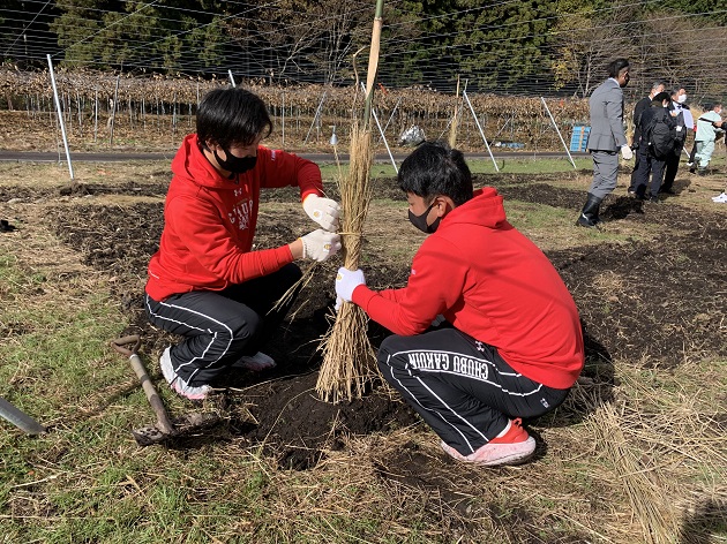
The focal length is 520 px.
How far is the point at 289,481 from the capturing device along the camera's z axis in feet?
6.62

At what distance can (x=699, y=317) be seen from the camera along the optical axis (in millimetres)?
3730

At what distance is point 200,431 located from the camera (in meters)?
2.17

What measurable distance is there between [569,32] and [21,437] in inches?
1128

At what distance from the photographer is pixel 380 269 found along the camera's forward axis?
174 inches

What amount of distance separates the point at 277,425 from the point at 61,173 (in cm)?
765

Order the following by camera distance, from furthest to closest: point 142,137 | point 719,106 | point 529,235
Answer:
point 142,137 → point 719,106 → point 529,235

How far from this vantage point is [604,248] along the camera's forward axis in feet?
17.9

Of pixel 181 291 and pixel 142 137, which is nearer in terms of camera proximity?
pixel 181 291

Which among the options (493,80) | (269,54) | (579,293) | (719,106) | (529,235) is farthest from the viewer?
(493,80)

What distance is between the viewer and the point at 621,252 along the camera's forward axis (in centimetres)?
527

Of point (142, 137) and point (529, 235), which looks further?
point (142, 137)

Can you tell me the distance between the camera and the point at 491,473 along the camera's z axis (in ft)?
7.04

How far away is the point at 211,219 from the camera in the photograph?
2.25 meters

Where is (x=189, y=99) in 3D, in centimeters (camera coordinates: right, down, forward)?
(-618, -614, 1858)

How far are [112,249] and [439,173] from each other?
3.43 metres

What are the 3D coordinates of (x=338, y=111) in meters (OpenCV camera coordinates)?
(-1.02, -6.62, 21.48)

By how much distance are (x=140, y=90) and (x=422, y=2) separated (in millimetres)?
16450

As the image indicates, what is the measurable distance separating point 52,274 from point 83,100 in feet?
58.8

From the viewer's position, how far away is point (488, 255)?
75.7 inches

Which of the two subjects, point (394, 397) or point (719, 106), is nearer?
point (394, 397)

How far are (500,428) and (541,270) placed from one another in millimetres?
661

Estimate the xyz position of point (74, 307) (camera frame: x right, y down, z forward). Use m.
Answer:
(-1.85, 0.22, 3.34)
